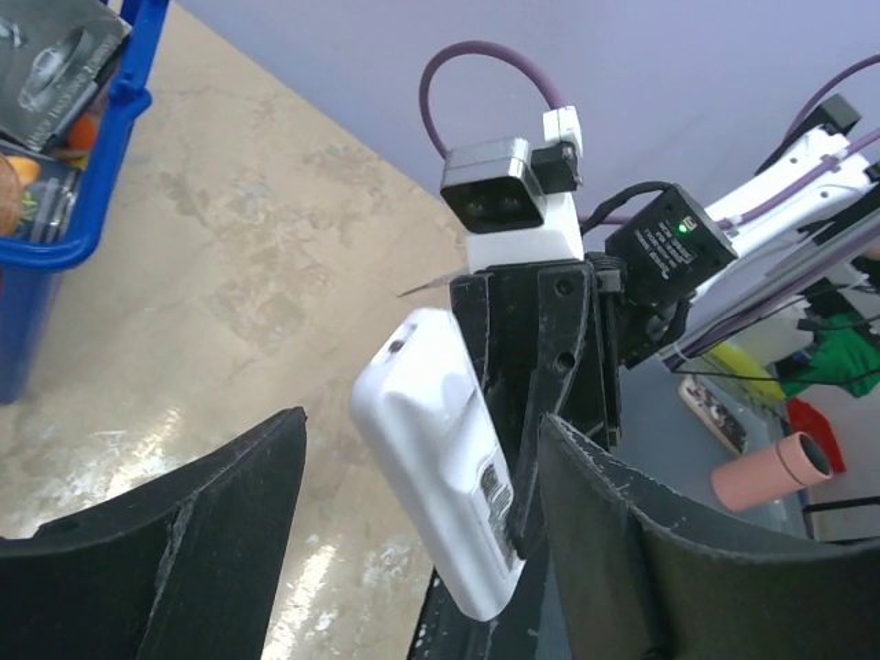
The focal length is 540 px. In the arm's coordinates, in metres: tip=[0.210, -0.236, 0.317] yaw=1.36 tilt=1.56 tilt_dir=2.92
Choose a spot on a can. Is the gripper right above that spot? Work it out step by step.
Can: pixel (37, 184)
Where the gripper would land: (403, 437)
Gap right in the picture ≈ -0.164 m
Gap up in the picture ≈ 0.171 m
Picture right, in the arm's axes = (cos(yaw), sin(yaw)) = (cos(1.36), sin(1.36)) = (0.209, 0.978)
Picture up, in the arm's axes = (-sin(yaw), cos(yaw)) = (-0.978, 0.209)
Move = gap right × picture right + gap up × picture up = -0.164 × (0.209, 0.978) + 0.171 × (-0.978, 0.209) = (-0.202, -0.125) m
Target = tip + move = (0.210, -0.236) + (-0.202, -0.125) = (0.008, -0.361) m
Length of the move = √((-0.202)² + (-0.125)²) = 0.238 m
Lined up (within 0.02 m)? 0.238 ≥ 0.02, so no
